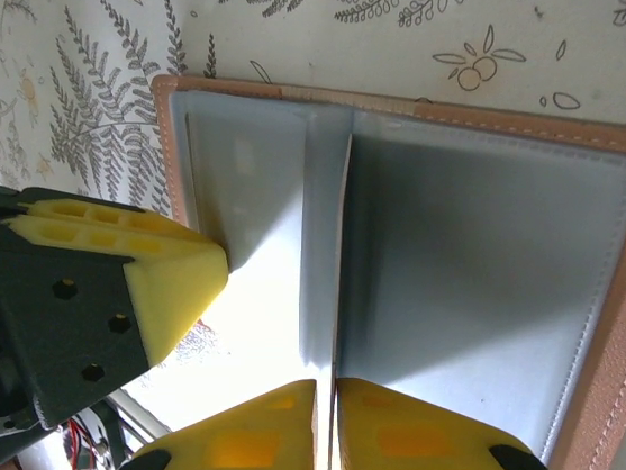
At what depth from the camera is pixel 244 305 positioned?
0.169m

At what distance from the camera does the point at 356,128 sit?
115 millimetres

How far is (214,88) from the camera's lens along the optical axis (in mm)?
147

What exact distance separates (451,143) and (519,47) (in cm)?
2.4

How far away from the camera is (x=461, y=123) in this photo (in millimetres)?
99

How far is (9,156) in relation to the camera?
0.968 feet

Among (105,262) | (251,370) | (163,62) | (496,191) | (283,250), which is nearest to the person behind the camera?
(496,191)

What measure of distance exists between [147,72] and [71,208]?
0.060 m

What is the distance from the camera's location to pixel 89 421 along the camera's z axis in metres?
0.346

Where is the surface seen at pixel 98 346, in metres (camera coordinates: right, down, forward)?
(-0.061, 0.032, 0.126)

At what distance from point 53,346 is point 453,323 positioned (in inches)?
4.29

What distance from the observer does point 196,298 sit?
14.3cm

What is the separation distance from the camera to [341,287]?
0.137 metres

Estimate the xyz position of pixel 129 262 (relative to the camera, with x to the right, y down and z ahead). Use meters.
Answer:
(-0.051, 0.008, 0.122)

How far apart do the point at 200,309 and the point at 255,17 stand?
0.303ft

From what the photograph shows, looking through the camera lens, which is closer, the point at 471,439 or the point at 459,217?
the point at 471,439

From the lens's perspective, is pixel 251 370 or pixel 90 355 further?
pixel 251 370

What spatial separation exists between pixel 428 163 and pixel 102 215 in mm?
110

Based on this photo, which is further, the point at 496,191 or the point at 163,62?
the point at 163,62

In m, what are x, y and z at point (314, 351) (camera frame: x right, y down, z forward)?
(0.000, 0.040, 0.152)

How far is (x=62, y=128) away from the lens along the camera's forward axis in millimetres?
231

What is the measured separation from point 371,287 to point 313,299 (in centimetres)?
2.2

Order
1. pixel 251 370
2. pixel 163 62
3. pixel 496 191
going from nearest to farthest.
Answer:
pixel 496 191 → pixel 163 62 → pixel 251 370
